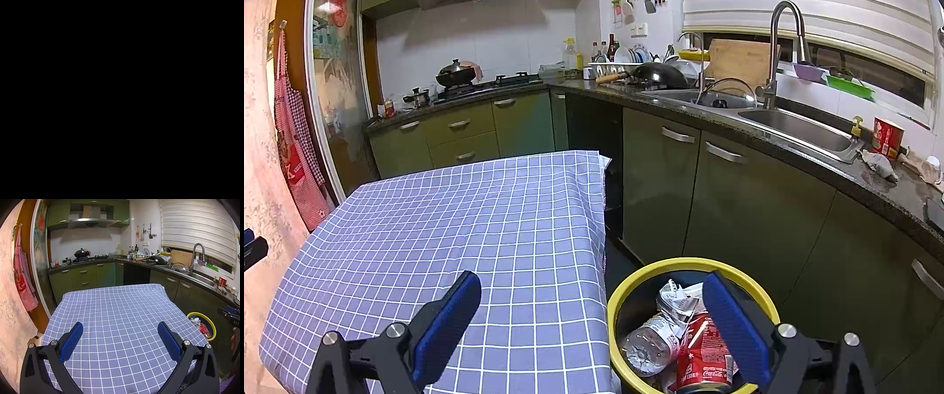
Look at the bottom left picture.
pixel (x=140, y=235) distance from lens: 160.3 centimetres
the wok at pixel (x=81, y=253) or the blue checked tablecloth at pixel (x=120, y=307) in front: the blue checked tablecloth
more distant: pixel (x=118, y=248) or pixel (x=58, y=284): pixel (x=118, y=248)
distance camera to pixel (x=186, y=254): 100.0 centimetres
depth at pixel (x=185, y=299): 75.2 centimetres
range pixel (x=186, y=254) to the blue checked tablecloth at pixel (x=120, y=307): 134.0 centimetres
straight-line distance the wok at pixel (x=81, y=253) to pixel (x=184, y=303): 177.8 centimetres
